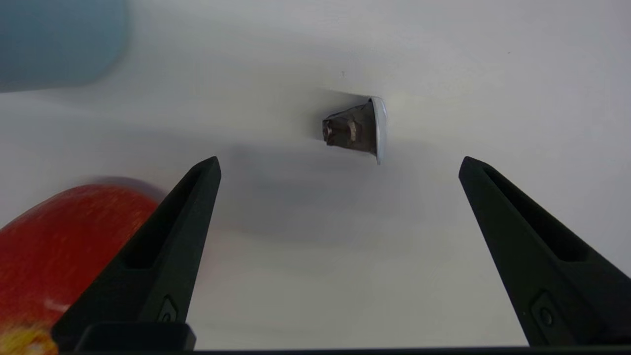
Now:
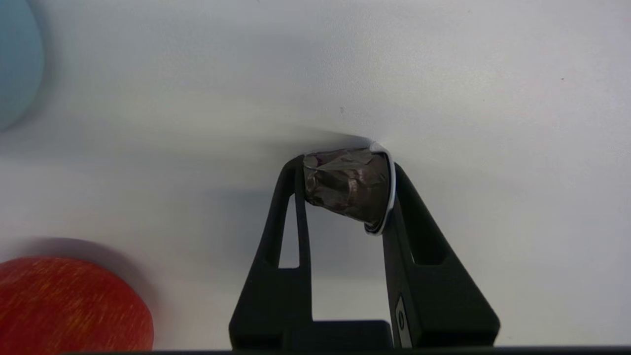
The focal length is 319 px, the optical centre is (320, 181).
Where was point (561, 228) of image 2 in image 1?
[517, 177]
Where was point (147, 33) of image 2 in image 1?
[196, 13]
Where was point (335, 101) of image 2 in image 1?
[336, 68]
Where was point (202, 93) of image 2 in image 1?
[235, 60]
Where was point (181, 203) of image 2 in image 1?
[213, 149]
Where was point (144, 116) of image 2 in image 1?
[189, 77]
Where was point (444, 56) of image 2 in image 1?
[418, 34]
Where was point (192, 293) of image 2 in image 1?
[217, 229]
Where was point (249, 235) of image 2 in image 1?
[266, 178]
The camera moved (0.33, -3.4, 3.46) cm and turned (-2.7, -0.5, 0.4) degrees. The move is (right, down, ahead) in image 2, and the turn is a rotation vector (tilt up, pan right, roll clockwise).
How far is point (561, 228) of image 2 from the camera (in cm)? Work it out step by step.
In image 1: (517, 177)
Lens distortion: small
With the camera's turn undone = (517, 177) rotated by (2.7, 0.5, -0.4) degrees = (521, 160)
Parallax in y = 160 − 228 = -68 px
Pixels from centre = 160 − 181 = -21 px
Depth = (focal length × move down − pixels from centre × move ahead) ÷ parallax = (319 × (-3.4) − (-21) × 3.46) ÷ (-68) = (-1084.6 − (-72.66)) ÷ (-68) = -1011.94 ÷ (-68) = 14.9 cm
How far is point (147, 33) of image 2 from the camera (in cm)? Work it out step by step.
In image 1: (196, 13)
Lens distortion: small
With the camera's turn undone = (196, 13) rotated by (2.7, 0.5, -0.4) degrees = (195, -5)
Parallax in x = 195 − 147 = 48 px
Pixels from centre = 195 − 320 = -125 px
Depth = (focal length × move right − pixels from centre × move ahead) ÷ parallax = (319 × 0.33 − (-125) × 3.46) ÷ 48 = (105.27 − (-432.5)) ÷ 48 = 537.77 ÷ 48 = 11.2 cm
